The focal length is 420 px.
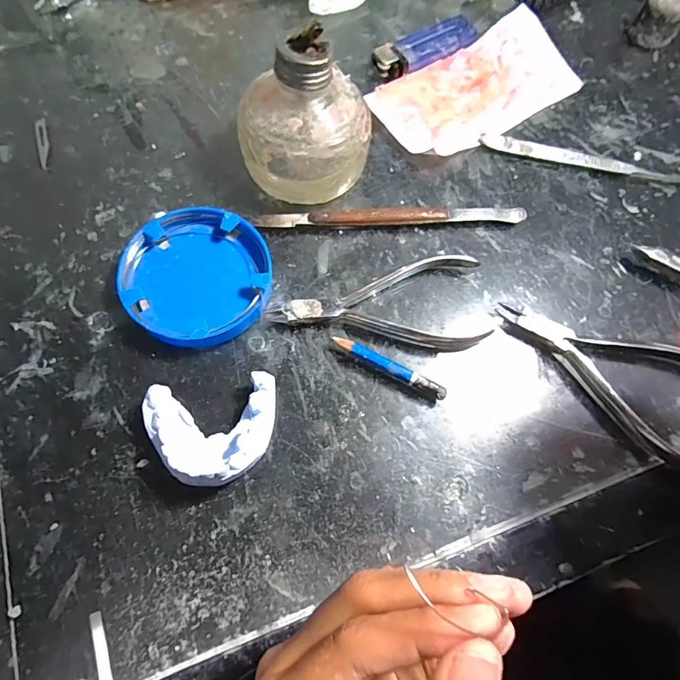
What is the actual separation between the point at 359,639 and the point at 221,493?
0.354 ft

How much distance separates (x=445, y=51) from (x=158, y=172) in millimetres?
216

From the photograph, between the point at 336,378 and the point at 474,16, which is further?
the point at 474,16

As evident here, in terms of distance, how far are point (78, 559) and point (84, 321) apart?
11.8 centimetres

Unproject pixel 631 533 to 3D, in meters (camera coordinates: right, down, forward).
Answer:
(0.142, 0.094, 0.207)

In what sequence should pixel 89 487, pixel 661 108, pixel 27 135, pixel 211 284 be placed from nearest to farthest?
pixel 89 487, pixel 211 284, pixel 27 135, pixel 661 108

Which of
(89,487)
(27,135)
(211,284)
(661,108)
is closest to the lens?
(89,487)

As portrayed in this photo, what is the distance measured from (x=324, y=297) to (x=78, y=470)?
0.15m

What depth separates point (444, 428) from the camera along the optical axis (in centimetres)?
22.1

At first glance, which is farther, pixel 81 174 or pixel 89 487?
pixel 81 174

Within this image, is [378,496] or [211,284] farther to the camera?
[211,284]

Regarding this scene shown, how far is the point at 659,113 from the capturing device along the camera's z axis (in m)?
0.30

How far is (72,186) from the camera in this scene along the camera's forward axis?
25.9 cm

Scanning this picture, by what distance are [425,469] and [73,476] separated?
17.1 cm

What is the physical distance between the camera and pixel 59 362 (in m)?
0.22

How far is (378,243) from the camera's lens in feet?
0.84

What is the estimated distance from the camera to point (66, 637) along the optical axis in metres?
0.18

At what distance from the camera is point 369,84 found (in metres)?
0.30

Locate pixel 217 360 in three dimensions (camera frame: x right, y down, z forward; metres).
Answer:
(-0.066, 0.011, 0.228)

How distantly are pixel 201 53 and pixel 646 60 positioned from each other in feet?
1.09

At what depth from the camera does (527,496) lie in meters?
0.21

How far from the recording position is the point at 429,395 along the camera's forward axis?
0.715 ft

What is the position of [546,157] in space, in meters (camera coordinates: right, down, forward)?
(0.136, -0.120, 0.278)
